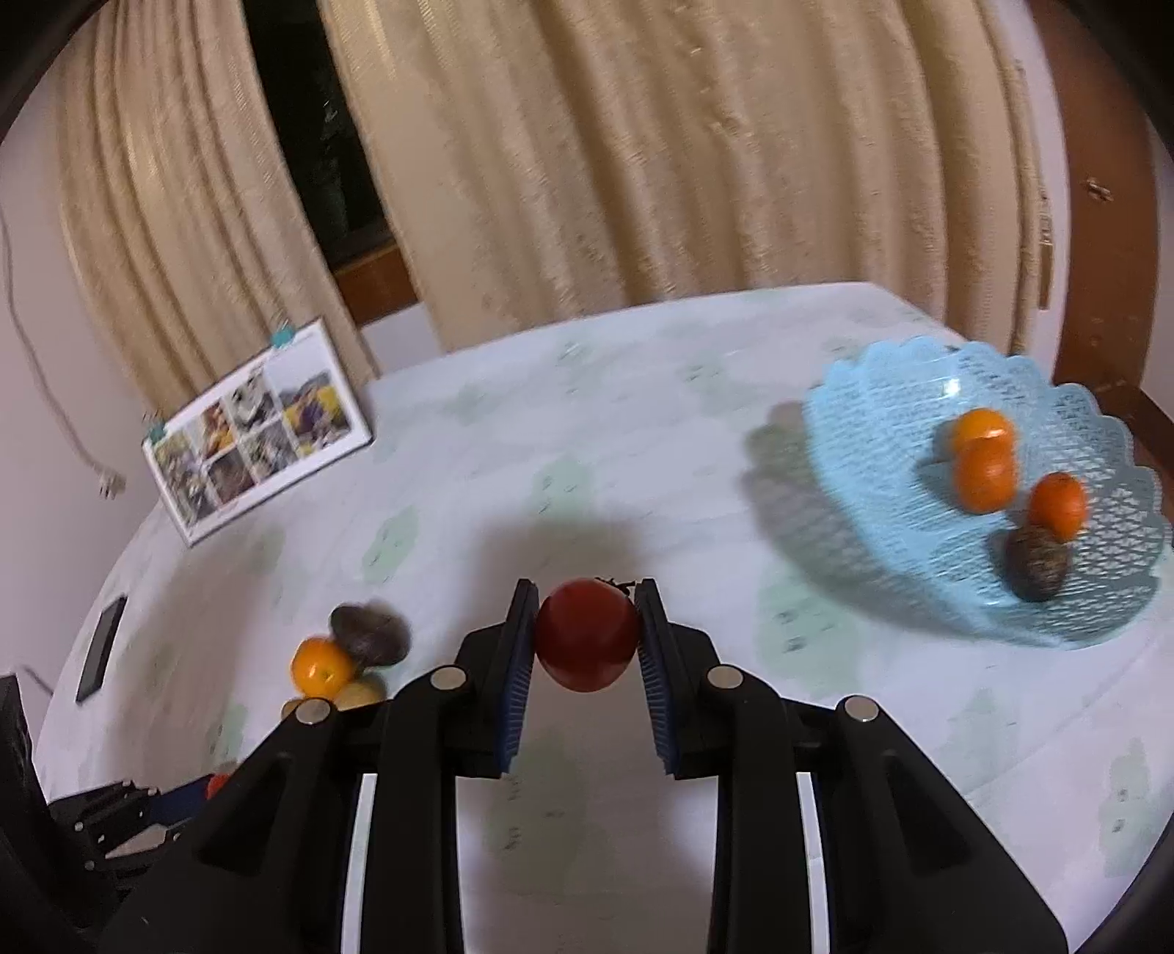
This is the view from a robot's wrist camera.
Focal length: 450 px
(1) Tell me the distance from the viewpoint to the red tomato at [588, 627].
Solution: I'd estimate 0.103 metres.
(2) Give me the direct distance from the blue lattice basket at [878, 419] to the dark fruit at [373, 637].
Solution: About 0.297 metres.
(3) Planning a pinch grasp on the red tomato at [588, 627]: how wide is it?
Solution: It measures about 0.025 metres.
